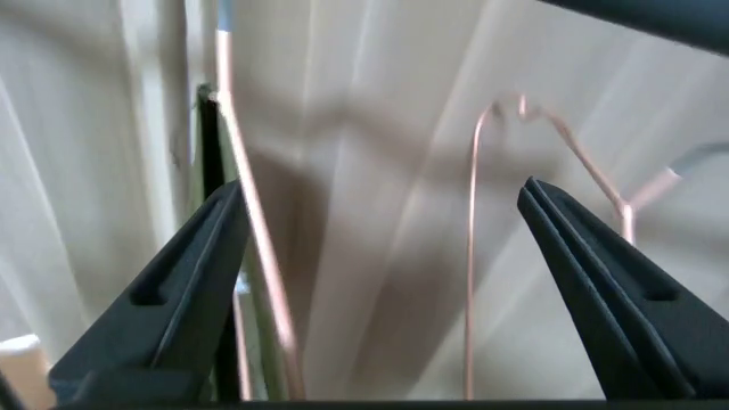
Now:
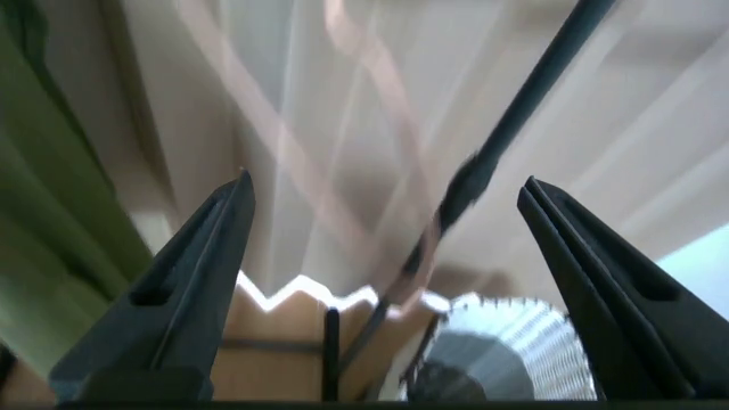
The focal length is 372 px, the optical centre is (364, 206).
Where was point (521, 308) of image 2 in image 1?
out of view
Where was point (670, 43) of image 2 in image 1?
out of view
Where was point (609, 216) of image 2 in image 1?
out of view
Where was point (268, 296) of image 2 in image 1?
out of view
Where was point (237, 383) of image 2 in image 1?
out of view
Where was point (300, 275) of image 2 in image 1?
out of view
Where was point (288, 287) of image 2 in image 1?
out of view
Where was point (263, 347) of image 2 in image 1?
out of view
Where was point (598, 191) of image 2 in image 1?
out of view
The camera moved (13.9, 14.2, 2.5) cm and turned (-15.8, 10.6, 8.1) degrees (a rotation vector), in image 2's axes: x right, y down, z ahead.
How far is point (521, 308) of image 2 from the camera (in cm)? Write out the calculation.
Match in image 1: out of view, so can't triangulate
Depth ~ 75.0 cm
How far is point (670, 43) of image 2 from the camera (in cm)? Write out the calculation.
Match in image 1: out of view, so can't triangulate
Depth ~ 50.2 cm
